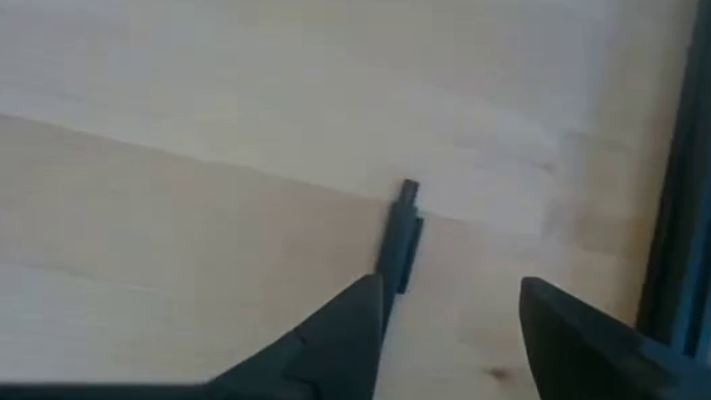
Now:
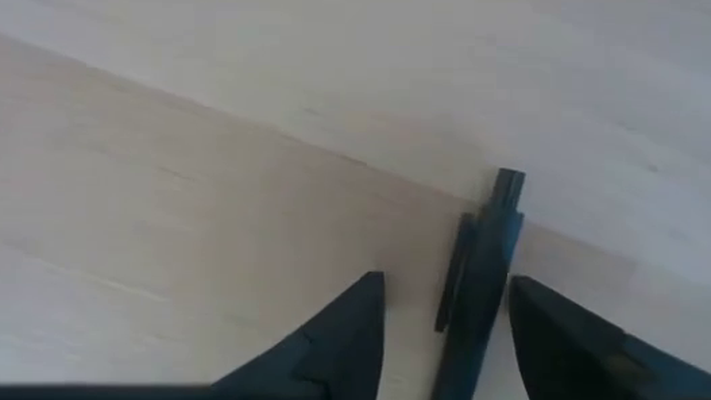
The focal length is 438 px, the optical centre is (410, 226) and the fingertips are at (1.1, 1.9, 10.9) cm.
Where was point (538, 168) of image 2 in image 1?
[420, 171]
